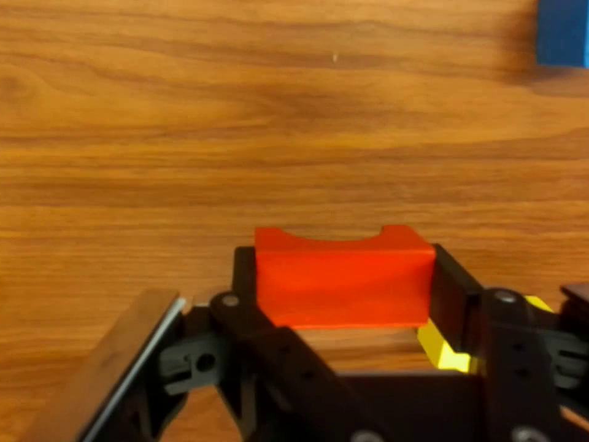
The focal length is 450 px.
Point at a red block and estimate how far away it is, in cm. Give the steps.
Pixel: (343, 285)
Edge pixels: (344, 241), (346, 328)
Span in the image = sqrt((346 - 344)^2 + (328 - 241)^2) = 87 px
True span ≈ 3.0 cm
Depth = focal length * true span / span in the image = 450 * 3.0 / 87 = 15.5 cm
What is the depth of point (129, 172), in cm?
21.7
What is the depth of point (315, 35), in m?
0.196
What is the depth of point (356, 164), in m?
0.219
